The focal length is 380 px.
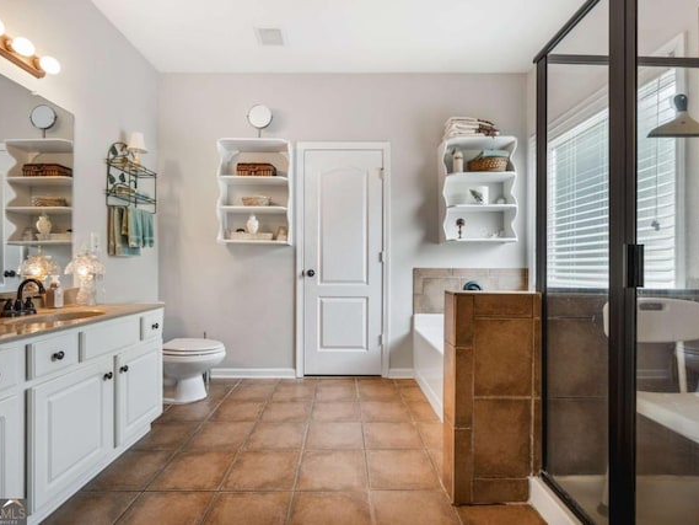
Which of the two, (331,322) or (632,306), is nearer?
(632,306)

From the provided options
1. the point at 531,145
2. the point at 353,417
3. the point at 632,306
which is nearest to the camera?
the point at 632,306

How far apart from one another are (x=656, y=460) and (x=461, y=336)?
68cm

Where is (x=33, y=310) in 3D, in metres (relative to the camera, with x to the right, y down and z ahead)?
(-1.54, 0.23, 1.82)

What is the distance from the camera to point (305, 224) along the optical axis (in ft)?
11.0

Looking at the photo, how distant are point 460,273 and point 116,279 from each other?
275 cm

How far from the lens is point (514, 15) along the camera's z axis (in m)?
2.62

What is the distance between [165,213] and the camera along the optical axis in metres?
3.33

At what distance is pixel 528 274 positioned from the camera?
3.42 metres

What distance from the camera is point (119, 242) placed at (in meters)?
2.65

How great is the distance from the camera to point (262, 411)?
8.62ft

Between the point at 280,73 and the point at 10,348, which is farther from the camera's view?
the point at 280,73

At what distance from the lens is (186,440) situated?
2.19 meters

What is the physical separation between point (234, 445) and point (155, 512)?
0.59 meters

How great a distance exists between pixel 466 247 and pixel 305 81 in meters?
2.05

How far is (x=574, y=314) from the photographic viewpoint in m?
1.45

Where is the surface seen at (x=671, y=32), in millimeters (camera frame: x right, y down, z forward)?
(859, -614, 1034)

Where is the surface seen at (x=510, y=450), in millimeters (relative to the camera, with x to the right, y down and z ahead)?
(670, 784, 1599)

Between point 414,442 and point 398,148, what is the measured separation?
2367mm

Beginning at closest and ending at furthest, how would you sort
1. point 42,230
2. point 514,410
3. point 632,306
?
point 632,306, point 514,410, point 42,230

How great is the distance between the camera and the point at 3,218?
5.77 ft

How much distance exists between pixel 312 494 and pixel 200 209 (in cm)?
252

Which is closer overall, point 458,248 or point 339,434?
point 339,434
